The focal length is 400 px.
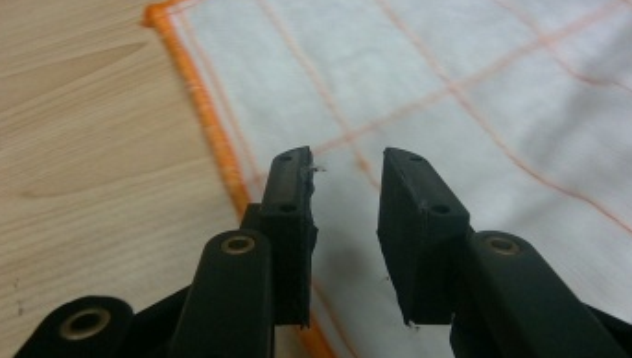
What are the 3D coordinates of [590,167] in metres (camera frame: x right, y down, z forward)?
(0.094, -0.004, 0.137)

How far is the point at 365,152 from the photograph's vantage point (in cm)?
14.2

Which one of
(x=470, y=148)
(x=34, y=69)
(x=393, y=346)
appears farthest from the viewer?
(x=34, y=69)

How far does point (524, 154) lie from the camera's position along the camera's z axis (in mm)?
140

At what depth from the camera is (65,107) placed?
0.15 meters

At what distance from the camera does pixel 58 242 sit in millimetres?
130

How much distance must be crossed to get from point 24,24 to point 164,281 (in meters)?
0.14

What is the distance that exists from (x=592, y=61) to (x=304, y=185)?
0.456 ft

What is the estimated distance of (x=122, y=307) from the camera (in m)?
0.06

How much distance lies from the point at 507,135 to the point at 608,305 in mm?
61

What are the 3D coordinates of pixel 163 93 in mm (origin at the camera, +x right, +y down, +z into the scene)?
(-60, -34, 156)

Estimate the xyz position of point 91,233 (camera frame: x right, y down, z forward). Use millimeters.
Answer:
(-74, 18, 131)

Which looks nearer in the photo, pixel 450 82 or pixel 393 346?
pixel 393 346

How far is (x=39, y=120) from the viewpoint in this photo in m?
0.15

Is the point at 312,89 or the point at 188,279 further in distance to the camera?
the point at 312,89

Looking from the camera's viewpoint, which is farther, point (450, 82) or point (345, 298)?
point (450, 82)

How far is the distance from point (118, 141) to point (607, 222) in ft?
0.56

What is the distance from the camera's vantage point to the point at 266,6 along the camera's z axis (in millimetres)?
175

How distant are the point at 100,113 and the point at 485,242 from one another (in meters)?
0.14

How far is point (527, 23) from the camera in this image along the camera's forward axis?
0.17 metres

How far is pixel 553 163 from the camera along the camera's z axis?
13.8cm

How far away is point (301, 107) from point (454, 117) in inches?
2.23

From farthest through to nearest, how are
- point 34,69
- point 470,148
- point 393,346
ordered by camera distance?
point 34,69 > point 470,148 > point 393,346
